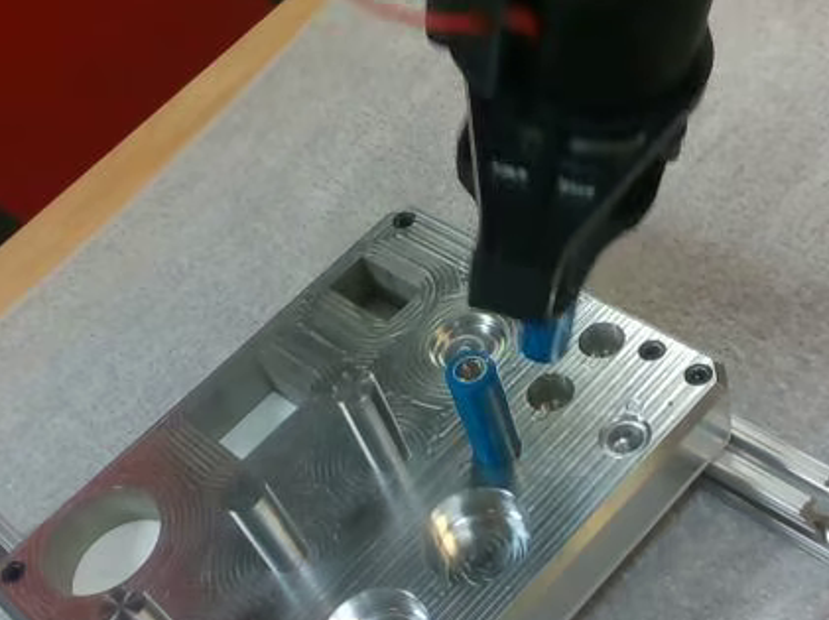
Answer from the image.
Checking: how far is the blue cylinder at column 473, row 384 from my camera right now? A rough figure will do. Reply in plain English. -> The camera sees the blue cylinder at column 473, row 384 at a depth of 39 cm.
